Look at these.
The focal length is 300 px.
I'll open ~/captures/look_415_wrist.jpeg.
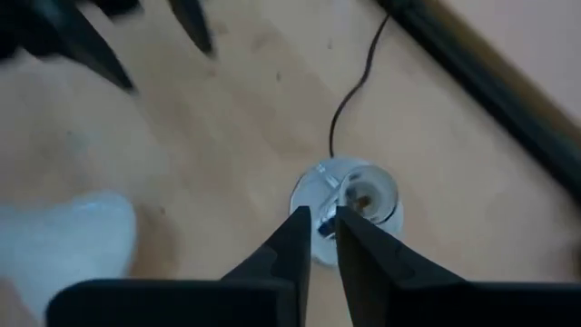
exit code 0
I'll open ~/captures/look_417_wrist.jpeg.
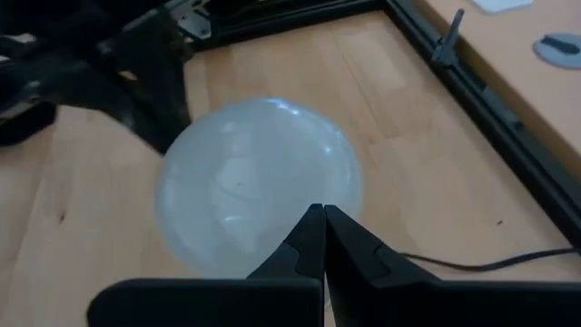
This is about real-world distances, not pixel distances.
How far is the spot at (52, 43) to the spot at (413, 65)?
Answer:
38.0 centimetres
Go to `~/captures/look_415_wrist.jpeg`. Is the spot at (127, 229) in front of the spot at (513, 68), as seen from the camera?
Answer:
yes
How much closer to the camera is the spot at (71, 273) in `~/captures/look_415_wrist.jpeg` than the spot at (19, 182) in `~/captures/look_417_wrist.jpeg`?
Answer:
12.1 centimetres
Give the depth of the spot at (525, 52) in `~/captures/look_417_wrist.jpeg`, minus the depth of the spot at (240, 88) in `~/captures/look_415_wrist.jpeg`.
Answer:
8.0 centimetres
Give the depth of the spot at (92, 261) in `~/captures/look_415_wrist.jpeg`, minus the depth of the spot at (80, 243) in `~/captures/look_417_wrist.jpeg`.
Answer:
-6.7 centimetres
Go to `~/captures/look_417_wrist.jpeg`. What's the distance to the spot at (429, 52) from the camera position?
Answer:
38.4 centimetres
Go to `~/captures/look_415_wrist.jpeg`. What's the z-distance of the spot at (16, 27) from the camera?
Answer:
14.8 centimetres
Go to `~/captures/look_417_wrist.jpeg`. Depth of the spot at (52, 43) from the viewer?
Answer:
13.3 centimetres
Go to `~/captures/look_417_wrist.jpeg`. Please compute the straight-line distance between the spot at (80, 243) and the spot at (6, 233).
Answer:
9.1 centimetres
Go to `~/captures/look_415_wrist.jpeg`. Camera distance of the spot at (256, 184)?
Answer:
27.2 centimetres
